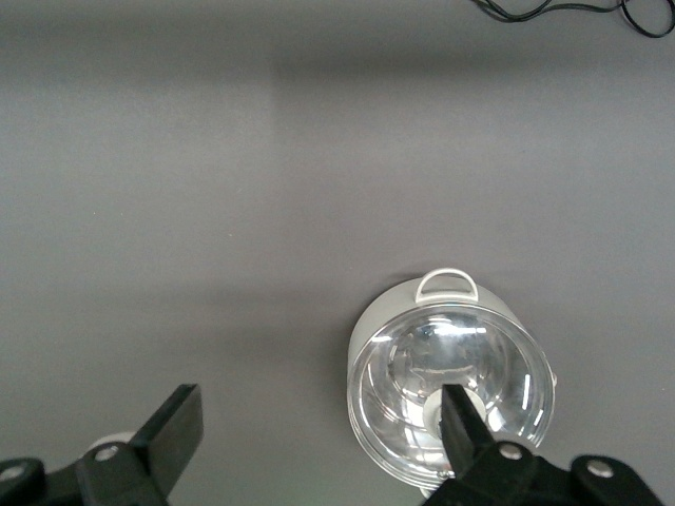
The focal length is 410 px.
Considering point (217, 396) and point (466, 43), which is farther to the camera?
point (217, 396)

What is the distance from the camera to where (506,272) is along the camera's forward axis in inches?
22.77

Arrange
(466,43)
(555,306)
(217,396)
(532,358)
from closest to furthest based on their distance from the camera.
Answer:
(532,358), (466,43), (555,306), (217,396)

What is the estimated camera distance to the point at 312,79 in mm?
546

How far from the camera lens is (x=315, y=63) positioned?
54.2 cm

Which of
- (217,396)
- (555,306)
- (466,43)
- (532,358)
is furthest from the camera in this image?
(217,396)

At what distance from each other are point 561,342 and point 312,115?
0.482 meters

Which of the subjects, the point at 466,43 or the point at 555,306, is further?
the point at 555,306

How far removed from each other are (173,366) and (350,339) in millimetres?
286

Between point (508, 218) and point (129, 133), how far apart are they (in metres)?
0.545

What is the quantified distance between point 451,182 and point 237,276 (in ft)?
1.094

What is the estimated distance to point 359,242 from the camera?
582 mm

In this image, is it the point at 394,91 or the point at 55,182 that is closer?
the point at 394,91

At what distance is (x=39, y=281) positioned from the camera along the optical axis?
61.9cm

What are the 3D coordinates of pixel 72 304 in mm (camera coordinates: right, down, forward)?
(-413, 76, 623)

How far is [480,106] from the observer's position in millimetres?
541

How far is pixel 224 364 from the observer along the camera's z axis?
24.69 inches

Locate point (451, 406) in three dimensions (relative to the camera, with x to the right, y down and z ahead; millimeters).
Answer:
(36, 49, 132)

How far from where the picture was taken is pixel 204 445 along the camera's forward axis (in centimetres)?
65.5

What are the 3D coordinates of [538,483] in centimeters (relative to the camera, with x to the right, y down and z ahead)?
(4.8, 5.5, 9.8)

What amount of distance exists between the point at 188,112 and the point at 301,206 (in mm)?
202

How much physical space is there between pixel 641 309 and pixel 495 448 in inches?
24.01

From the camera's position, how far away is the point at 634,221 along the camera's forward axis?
0.556 meters
